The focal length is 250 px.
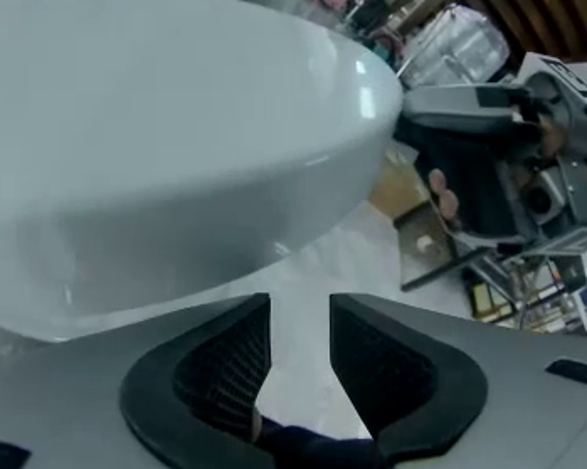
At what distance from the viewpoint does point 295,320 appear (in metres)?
0.871

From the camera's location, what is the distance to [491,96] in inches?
4.99

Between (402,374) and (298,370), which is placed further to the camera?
(298,370)

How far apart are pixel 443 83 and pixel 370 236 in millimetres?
1446

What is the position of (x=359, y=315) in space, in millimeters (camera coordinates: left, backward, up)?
(-22, -87, -28)

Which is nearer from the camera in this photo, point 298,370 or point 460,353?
point 460,353

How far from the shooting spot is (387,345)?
0.075 metres

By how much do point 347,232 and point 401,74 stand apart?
150.8cm

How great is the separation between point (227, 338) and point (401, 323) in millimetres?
55

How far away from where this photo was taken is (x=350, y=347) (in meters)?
0.095

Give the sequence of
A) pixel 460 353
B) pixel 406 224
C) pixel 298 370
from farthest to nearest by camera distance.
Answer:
pixel 406 224
pixel 298 370
pixel 460 353

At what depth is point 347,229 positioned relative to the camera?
1280 mm

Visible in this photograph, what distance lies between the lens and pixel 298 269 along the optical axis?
3.205 ft

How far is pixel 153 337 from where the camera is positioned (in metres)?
0.071

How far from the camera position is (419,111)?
136 millimetres

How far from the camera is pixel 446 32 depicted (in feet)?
4.687

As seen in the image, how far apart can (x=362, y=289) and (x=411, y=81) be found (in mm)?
1710

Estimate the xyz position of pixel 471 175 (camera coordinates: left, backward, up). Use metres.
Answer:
(-0.133, -0.164, 0.038)

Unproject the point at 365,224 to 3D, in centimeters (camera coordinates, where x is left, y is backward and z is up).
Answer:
(-40.1, -139.9, 4.8)

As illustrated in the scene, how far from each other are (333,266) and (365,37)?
5.565 feet

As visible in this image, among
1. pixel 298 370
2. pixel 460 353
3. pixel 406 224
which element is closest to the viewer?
pixel 460 353

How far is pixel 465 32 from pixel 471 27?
6.9 cm

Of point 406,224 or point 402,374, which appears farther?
point 406,224
